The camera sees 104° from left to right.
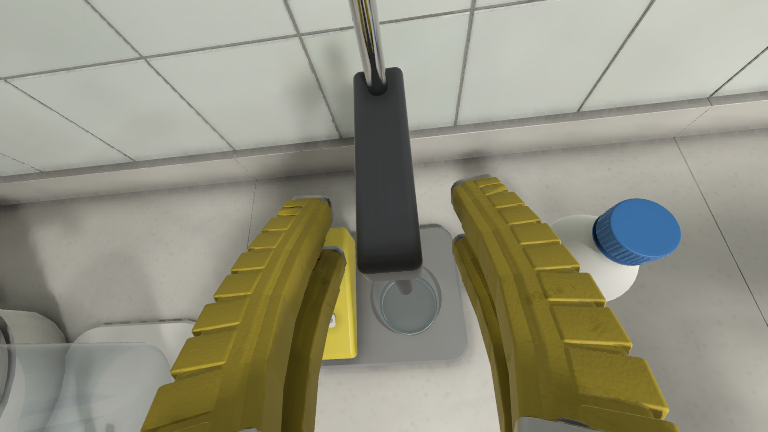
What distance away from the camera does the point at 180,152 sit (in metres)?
0.415

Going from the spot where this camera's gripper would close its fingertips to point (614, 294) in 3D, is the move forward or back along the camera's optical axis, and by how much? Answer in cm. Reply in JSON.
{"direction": "forward", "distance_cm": 7.5}

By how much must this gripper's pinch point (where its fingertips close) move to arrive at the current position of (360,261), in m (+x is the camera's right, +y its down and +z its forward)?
(-0.014, 0.010, -0.030)

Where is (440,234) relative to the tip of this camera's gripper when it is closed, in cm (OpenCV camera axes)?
(6.7, 1.6, 23.9)

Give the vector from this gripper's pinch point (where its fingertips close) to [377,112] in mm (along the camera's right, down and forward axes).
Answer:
(-8, -56, -5)

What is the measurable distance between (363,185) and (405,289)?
4.52 inches

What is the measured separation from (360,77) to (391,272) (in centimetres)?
9.9

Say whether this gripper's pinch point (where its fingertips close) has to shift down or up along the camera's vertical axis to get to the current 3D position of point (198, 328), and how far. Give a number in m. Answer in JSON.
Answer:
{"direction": "down", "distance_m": 0.022}

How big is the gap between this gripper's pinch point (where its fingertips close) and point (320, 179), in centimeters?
33.0

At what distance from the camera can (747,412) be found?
0.296 m

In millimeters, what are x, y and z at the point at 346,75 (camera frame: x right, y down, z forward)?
(-38, -144, 308)

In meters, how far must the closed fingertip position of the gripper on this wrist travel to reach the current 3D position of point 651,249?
0.152

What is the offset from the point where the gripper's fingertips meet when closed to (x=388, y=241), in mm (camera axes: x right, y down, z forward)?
(-3, 2, -29)

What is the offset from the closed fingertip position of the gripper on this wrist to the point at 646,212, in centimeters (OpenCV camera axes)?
(15.3, -1.0, 3.5)

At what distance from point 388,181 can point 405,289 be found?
115mm

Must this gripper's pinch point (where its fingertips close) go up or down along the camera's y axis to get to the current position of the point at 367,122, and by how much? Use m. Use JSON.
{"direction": "up", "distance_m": 0.051}

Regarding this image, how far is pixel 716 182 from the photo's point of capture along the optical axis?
1.256ft

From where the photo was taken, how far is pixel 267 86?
12.46 inches

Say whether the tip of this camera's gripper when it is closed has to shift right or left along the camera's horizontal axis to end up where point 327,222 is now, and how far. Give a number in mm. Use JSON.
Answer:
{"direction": "left", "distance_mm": 31}

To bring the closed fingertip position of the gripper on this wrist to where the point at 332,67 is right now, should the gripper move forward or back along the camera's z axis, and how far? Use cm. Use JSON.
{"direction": "forward", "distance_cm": 15.2}
